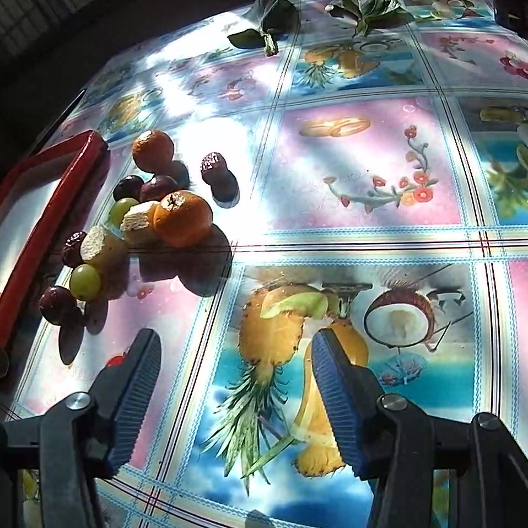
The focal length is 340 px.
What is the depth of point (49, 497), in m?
0.043
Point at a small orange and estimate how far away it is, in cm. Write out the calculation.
Position in the image: (184, 218)
Edges: (157, 207), (209, 233)
Size in pixels = sqrt((209 - 157)^2 + (233 - 207)^2) = 58 px
Physical size: about 3.5 cm
Depth = focal length * physical size / size in pixels = 340 * 3.5 / 58 = 20.5 cm
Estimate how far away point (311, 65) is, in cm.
29.4
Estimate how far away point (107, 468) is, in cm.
6.1
